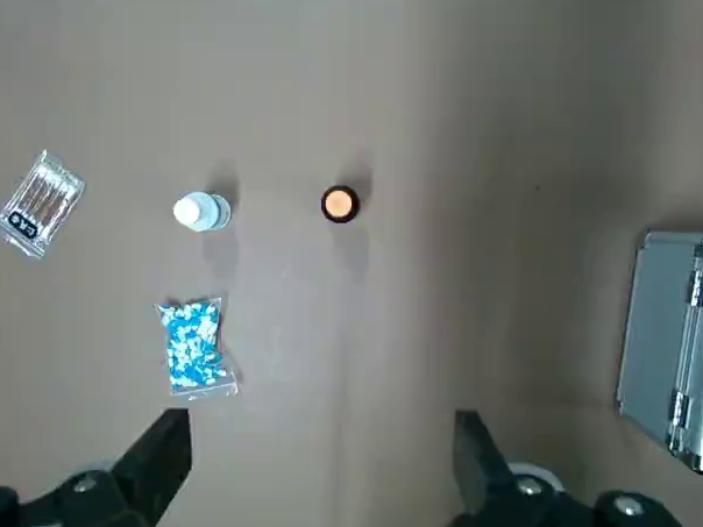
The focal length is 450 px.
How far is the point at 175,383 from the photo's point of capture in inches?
24.01

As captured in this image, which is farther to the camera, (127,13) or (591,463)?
(591,463)

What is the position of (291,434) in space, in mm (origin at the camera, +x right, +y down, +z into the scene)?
(-83, 238, 622)

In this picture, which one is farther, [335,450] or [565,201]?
[335,450]

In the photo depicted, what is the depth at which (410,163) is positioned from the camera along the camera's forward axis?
1.916 ft

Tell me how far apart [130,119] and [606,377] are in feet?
2.36

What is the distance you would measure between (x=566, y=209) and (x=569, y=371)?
0.712 feet

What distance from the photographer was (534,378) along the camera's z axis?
0.61m

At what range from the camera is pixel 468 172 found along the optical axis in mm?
584

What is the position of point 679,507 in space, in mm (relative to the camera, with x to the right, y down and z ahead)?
(454, 339, 619)

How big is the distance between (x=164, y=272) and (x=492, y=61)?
0.51 meters

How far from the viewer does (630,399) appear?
1.878 feet

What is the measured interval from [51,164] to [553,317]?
695mm

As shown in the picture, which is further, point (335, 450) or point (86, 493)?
point (335, 450)

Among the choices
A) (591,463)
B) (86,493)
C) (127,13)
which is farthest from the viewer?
(591,463)

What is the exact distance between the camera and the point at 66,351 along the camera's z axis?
616 millimetres

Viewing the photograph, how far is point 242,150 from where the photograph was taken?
586 millimetres

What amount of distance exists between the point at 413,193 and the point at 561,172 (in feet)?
0.63

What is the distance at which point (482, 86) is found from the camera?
1.880ft

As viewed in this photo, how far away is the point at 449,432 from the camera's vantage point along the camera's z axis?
617 mm

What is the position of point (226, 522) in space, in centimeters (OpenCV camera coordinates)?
(-18.0, 37.3, 63.6)

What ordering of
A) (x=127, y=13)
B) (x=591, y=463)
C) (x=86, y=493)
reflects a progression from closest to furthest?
(x=86, y=493)
(x=127, y=13)
(x=591, y=463)

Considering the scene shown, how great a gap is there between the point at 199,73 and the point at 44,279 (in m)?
0.35
